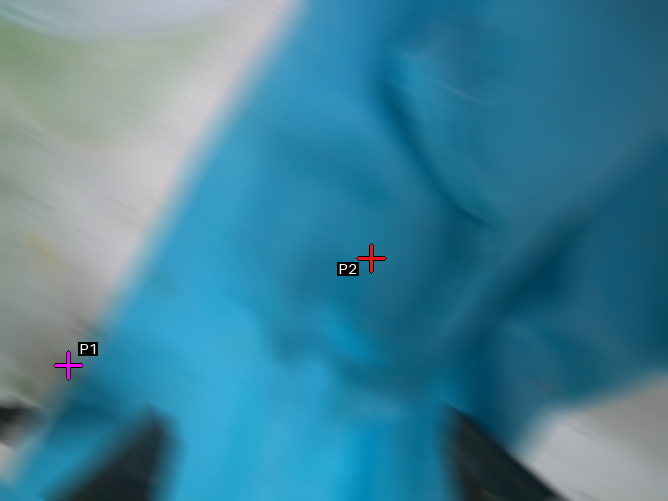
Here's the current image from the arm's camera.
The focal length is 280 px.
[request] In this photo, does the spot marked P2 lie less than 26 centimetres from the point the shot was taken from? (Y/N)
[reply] Y.
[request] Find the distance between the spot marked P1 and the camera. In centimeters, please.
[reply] 17.6 centimetres.
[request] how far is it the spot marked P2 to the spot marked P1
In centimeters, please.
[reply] 22.2 centimetres.
